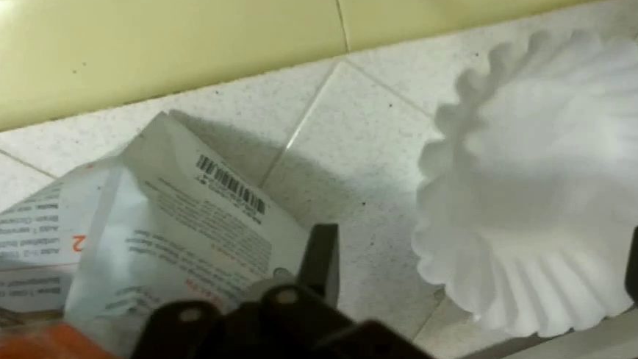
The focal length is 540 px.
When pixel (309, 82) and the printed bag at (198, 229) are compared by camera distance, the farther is pixel (309, 82).
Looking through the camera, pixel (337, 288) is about 14.9 cm away.
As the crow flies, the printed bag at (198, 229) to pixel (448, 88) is 12.9 cm.
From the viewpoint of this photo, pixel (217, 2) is 22.2 cm away.
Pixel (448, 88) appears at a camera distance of 24.1 cm.
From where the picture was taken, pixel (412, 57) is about 23.6 cm away.
